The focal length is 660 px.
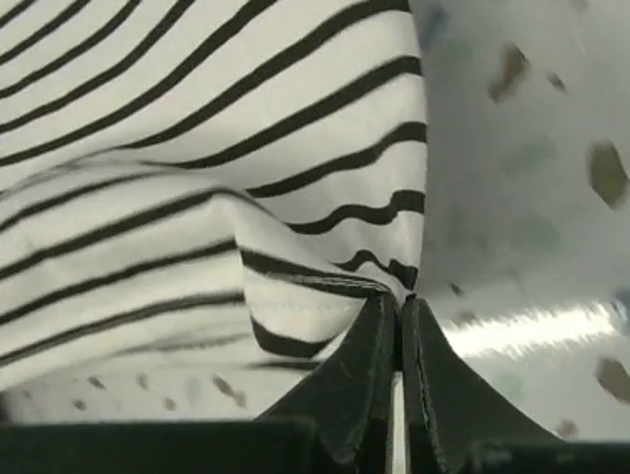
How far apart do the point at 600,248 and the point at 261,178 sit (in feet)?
0.39

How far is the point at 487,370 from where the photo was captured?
242 millimetres

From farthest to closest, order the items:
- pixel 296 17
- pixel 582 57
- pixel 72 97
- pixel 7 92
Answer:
pixel 7 92 → pixel 72 97 → pixel 296 17 → pixel 582 57

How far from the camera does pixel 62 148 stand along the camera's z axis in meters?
0.33

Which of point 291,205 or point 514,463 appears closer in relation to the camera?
point 514,463

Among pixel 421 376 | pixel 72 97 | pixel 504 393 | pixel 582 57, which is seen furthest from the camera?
pixel 72 97

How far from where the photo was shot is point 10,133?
1.171 ft

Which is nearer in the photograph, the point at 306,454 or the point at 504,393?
the point at 306,454

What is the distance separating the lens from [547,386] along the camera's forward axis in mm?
227

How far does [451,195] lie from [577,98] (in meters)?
0.06

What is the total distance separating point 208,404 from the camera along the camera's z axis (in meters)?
0.36

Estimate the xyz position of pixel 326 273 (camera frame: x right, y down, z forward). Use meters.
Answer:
(0.003, 0.010, 0.180)

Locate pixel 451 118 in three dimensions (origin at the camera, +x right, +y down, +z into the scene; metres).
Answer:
(0.049, -0.042, 0.230)

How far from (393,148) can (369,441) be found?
0.433 feet

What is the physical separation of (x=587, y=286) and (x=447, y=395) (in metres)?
0.14

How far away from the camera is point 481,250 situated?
23.3cm

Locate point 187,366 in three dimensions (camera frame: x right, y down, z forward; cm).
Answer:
(-6.7, 6.9, 36.0)

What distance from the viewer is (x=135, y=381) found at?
0.40 meters

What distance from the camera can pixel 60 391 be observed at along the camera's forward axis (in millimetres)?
459

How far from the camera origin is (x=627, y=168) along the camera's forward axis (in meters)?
0.19

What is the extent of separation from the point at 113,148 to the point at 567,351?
21.3cm

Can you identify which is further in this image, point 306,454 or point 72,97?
point 72,97

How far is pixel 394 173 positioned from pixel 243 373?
17.8 centimetres
